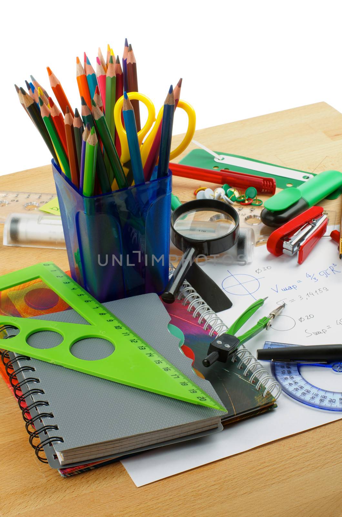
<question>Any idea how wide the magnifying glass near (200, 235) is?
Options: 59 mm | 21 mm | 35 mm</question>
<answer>59 mm</answer>
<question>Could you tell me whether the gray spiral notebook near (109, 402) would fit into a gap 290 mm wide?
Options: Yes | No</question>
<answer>Yes</answer>
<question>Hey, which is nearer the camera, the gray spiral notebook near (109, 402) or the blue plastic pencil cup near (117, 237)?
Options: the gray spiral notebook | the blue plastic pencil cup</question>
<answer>the gray spiral notebook</answer>
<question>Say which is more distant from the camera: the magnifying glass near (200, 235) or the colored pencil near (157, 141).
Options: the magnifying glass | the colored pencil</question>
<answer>the magnifying glass</answer>
